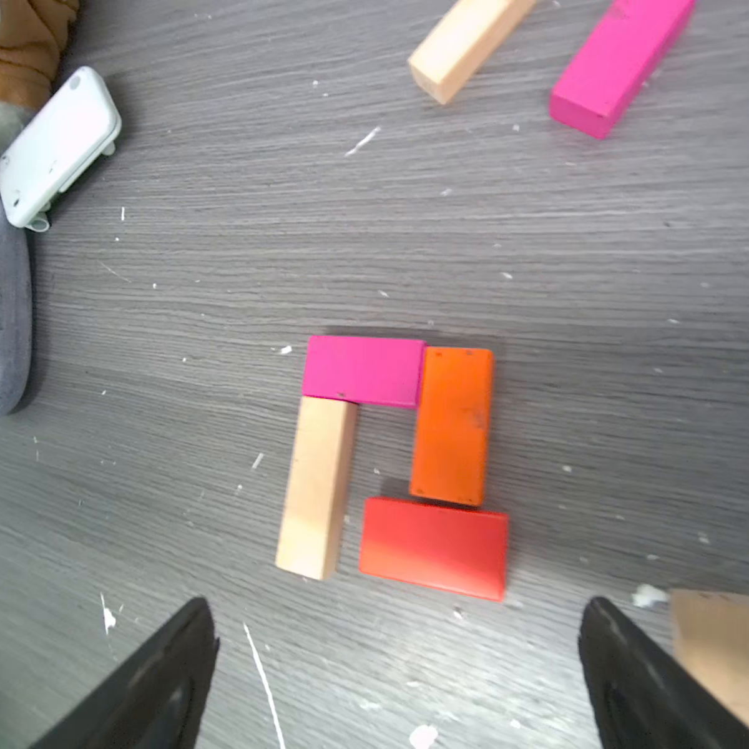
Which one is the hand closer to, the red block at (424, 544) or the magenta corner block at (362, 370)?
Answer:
The red block.
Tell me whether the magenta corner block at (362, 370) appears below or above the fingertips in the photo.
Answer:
Above.
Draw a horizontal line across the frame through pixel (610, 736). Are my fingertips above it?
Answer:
Yes.
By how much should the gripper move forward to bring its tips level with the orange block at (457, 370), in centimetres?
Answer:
Roughly 9.6 cm.
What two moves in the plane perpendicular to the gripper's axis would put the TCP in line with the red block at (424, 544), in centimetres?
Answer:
Right by 0.7 cm, down by 4.4 cm.
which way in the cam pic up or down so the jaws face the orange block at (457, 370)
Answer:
Up.
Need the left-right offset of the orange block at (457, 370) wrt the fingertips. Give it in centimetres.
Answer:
Right by 2.0 cm.
